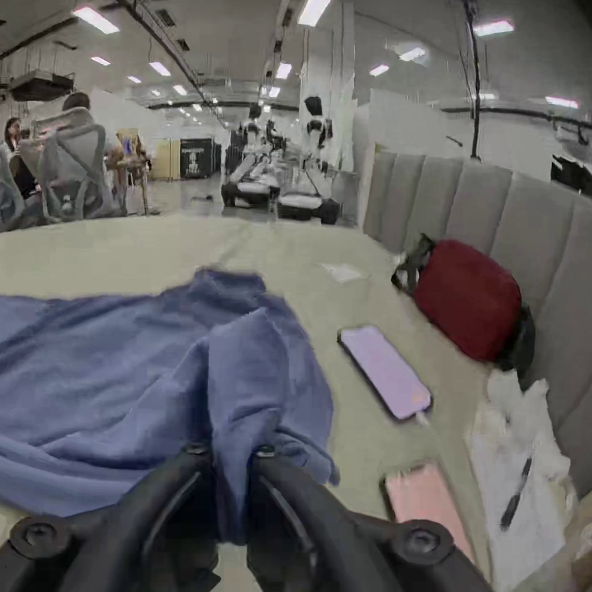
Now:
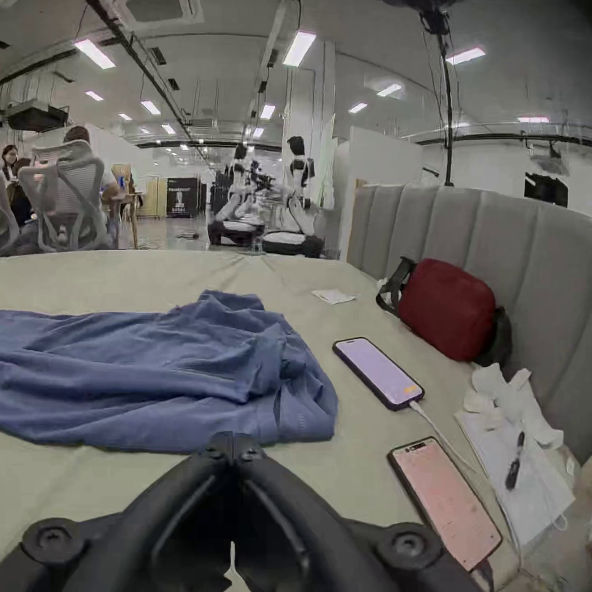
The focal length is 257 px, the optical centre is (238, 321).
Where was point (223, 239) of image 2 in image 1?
[237, 201]
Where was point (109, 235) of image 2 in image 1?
[115, 202]
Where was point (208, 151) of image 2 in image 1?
[223, 111]
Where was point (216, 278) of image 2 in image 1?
[218, 251]
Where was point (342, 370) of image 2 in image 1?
[344, 366]
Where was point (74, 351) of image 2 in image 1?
[61, 339]
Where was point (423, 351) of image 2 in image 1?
[437, 345]
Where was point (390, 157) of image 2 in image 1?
[413, 123]
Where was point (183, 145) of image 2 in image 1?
[196, 105]
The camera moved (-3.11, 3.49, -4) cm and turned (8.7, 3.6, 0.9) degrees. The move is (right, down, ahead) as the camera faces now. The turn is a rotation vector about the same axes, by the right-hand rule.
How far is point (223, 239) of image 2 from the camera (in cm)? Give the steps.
Same point in image 1: (237, 201)
Lens distortion: too large to triangulate
Estimated depth: about 367.4 cm
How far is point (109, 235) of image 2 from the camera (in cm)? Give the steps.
Same point in image 1: (115, 202)
Lens distortion: too large to triangulate
Estimated depth: about 144.5 cm
